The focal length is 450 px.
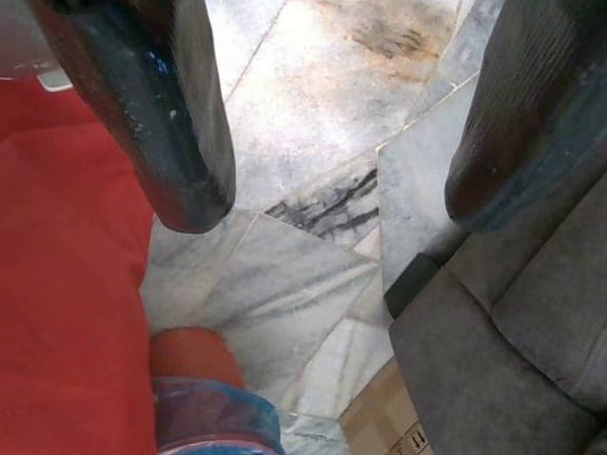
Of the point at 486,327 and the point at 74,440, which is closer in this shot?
the point at 74,440

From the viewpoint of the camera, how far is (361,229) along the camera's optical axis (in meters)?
0.833

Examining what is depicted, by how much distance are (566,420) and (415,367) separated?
0.828ft

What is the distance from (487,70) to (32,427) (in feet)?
0.928

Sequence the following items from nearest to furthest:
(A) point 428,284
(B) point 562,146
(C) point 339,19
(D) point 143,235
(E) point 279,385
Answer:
(B) point 562,146 < (D) point 143,235 < (C) point 339,19 < (A) point 428,284 < (E) point 279,385

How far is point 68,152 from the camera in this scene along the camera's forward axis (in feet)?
1.520

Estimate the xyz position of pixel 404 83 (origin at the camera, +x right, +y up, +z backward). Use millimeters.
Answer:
(161, 229, -706)

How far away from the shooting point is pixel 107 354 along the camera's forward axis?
12.48 inches

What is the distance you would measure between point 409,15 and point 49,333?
2.017 feet

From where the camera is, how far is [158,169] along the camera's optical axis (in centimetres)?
6.8

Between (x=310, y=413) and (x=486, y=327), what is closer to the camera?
(x=486, y=327)

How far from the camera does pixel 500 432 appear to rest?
632 mm

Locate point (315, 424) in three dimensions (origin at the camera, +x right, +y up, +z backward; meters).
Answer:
(0.031, -0.486, -1.106)

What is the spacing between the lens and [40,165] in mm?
414

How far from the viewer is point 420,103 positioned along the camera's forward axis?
733mm

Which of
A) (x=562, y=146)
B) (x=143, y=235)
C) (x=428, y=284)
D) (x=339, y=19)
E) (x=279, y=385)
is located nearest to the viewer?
(x=562, y=146)

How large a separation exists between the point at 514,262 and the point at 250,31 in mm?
532

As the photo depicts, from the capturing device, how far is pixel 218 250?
76.4 centimetres

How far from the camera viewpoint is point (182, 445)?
0.583m

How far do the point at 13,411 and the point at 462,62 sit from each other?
730mm

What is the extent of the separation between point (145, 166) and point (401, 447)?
102.8 centimetres

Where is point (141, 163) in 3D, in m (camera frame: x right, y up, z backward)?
(-0.025, 0.010, -0.069)

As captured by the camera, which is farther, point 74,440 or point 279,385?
point 279,385
